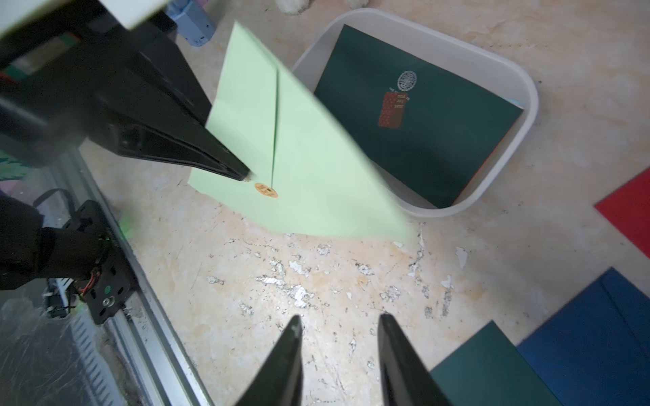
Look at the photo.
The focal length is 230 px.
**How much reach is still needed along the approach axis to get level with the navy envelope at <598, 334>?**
2.5 inches

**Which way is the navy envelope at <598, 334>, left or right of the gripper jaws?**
right

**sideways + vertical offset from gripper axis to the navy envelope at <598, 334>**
8.8 inches to the right, 3.7 inches down

